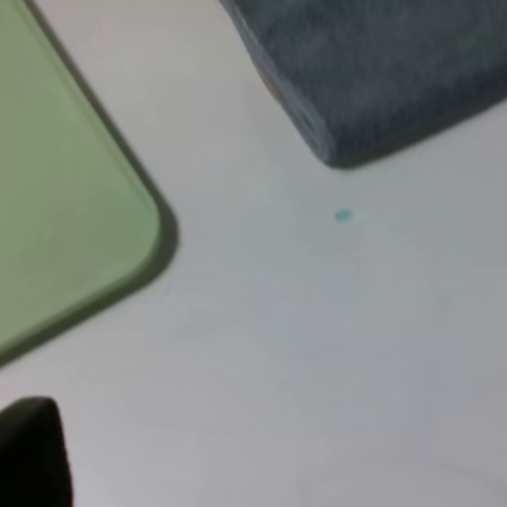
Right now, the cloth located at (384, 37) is 14.4 inches from the gripper tips.
